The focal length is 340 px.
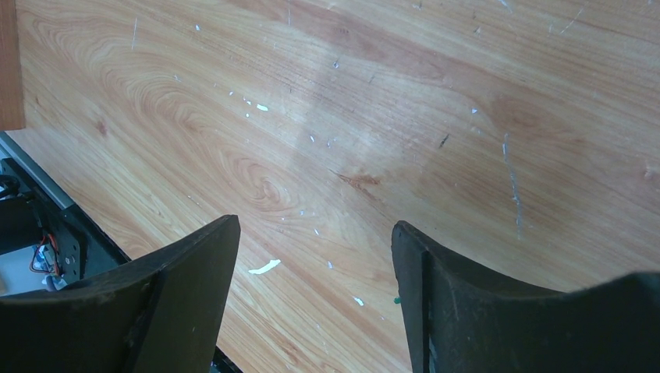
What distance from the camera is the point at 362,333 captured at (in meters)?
0.197

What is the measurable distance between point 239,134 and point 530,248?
0.168 meters

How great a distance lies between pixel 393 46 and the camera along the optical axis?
148mm

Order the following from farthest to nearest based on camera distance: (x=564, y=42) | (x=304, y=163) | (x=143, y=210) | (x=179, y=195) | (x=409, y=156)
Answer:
(x=143, y=210) → (x=179, y=195) → (x=304, y=163) → (x=409, y=156) → (x=564, y=42)

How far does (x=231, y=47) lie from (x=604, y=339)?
0.683 feet

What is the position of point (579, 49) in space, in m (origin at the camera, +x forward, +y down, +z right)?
(0.116, -0.048, 0.087)

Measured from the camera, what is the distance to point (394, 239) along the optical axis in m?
0.143

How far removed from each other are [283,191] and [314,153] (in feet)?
0.113

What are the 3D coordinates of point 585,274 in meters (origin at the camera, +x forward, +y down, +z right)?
(0.131, 0.035, 0.100)

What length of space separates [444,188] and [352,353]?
0.121m

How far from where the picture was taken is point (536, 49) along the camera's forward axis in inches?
4.80

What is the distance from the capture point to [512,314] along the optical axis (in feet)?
0.171

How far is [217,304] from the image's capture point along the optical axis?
0.122 meters

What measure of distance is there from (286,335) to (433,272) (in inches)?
6.81

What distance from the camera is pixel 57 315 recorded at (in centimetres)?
5.1

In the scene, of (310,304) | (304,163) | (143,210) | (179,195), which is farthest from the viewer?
(143,210)

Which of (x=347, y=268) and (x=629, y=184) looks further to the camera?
(x=347, y=268)

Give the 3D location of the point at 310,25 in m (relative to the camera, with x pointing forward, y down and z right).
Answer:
(0.167, -0.081, -0.010)

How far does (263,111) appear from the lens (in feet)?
0.643

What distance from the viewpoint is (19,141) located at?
0.413 metres

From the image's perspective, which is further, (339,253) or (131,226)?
(131,226)

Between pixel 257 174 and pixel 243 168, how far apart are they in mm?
13
